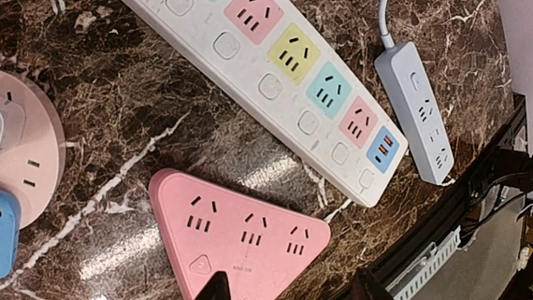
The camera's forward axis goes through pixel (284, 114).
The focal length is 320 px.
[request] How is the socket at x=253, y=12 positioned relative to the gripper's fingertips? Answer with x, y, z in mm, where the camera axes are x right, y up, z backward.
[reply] (-23, 122, -117)
